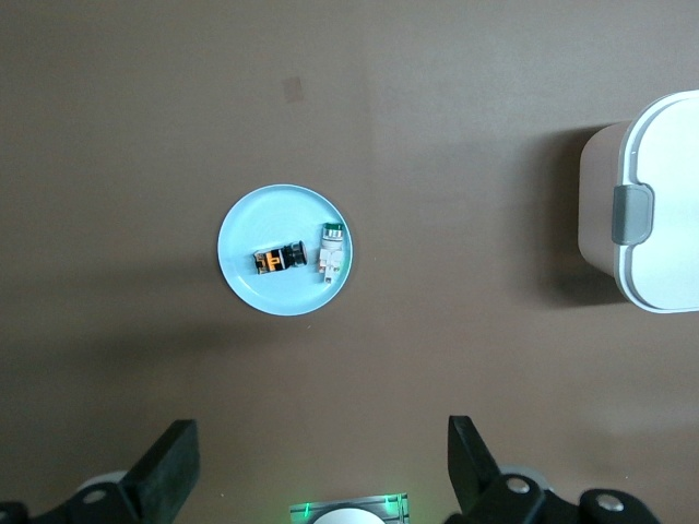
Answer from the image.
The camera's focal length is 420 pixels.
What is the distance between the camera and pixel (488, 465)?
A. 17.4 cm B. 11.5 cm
B
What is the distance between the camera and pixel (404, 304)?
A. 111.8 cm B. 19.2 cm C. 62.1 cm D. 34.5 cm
C
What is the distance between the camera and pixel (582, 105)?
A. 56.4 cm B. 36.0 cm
A
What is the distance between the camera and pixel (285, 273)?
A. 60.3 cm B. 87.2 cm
A
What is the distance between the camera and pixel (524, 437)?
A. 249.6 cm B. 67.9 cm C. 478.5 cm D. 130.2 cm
B
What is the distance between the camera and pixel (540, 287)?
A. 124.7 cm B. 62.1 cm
B
